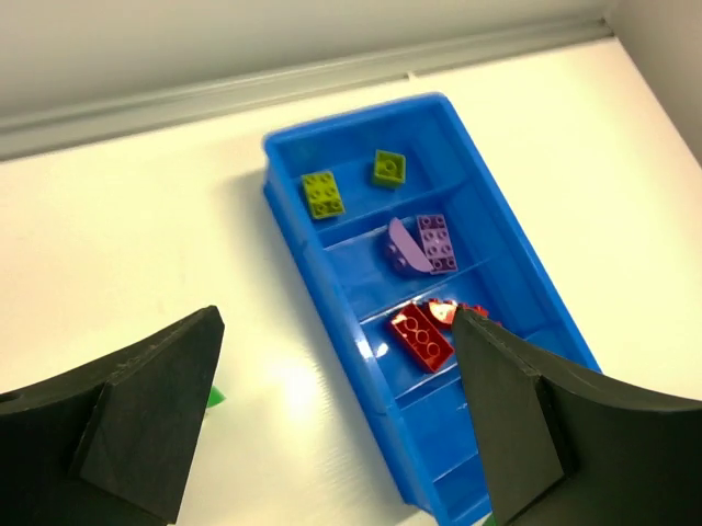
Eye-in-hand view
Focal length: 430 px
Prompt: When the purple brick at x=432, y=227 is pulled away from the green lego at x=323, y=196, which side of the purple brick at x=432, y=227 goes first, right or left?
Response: Right

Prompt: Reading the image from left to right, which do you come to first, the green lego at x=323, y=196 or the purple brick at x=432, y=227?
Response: The green lego

